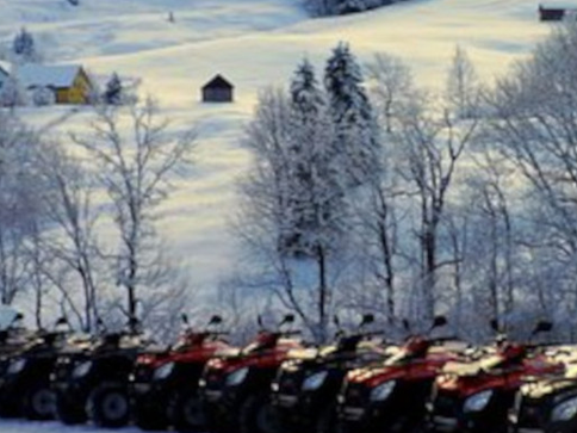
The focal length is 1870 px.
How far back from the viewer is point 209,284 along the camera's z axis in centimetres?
6378

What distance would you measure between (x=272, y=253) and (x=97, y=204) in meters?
14.3

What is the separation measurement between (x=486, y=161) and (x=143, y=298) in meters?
12.7

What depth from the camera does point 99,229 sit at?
7213 cm

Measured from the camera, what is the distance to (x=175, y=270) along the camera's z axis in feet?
209

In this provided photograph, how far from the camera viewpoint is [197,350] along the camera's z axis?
23.2 m

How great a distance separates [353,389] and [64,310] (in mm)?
43966

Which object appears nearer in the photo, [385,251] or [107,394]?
[107,394]

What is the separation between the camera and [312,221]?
65.1 metres

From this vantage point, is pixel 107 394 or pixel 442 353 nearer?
pixel 442 353

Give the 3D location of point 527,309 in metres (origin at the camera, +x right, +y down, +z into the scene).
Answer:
(7.25, 2.83, 56.69)

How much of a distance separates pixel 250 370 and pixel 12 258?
153 feet

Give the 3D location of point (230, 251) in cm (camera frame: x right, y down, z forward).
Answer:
(-208, 125, 6834)

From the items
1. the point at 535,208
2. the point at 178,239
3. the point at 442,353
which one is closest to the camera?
the point at 442,353

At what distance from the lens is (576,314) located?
54908 millimetres

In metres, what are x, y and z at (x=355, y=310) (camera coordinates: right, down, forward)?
(2.18, 3.04, 60.66)

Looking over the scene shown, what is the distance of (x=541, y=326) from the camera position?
58.7ft

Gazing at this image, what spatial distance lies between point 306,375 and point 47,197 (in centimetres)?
4836

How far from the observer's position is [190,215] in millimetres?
75011

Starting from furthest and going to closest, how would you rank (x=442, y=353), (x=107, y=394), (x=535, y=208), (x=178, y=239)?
(x=178, y=239)
(x=535, y=208)
(x=107, y=394)
(x=442, y=353)

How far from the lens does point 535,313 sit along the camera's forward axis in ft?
182

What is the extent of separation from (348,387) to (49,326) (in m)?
41.5

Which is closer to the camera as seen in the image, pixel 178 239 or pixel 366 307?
pixel 366 307
